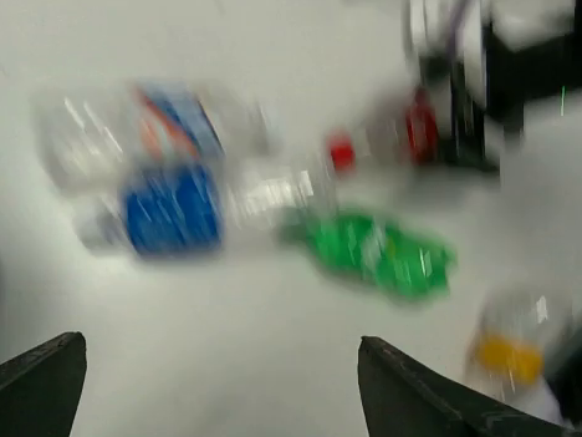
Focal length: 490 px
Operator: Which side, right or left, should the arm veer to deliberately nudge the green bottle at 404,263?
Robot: right
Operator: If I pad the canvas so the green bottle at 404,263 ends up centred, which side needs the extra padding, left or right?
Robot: right
